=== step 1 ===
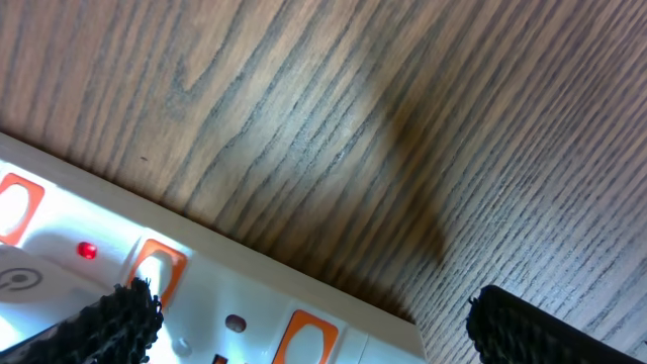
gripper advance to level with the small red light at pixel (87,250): 0.6 in.
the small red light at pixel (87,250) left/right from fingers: Left 3.0 in.
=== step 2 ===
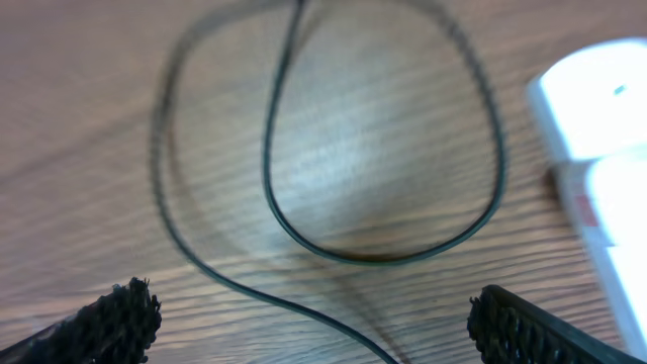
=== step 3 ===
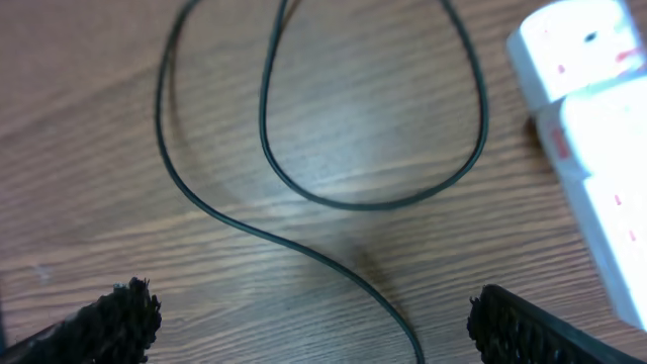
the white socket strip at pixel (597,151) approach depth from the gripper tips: 3.5 in.
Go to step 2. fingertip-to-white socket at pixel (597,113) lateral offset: Right 6.2 in.
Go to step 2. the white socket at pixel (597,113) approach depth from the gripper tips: 4.5 in.
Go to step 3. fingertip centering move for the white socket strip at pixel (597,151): Right 5.7 in; up 0.6 in.
